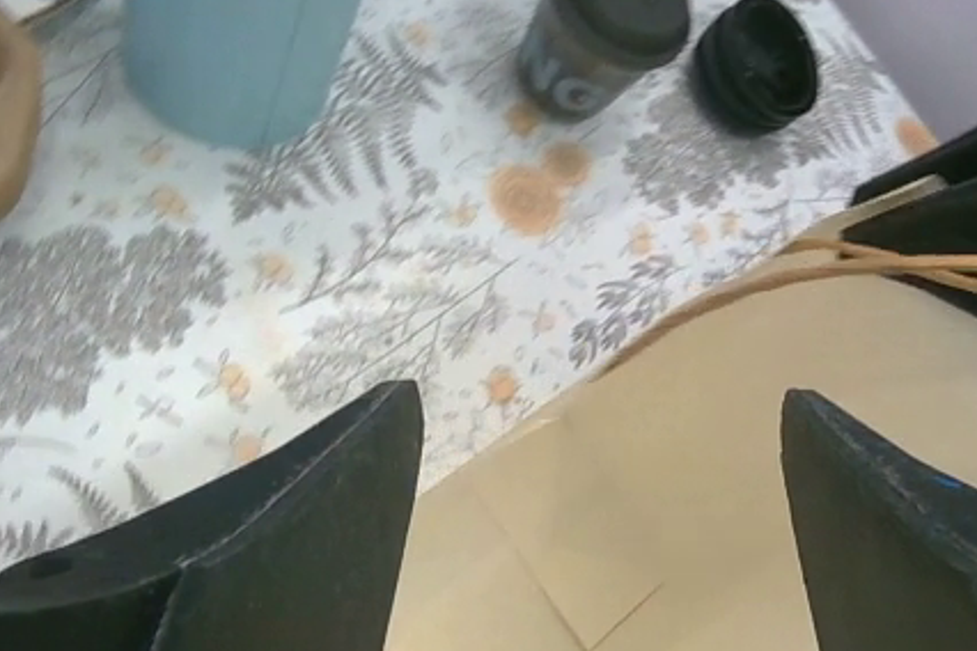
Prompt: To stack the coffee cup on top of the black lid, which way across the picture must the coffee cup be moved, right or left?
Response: right

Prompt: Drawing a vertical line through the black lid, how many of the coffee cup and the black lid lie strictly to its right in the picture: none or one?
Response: none

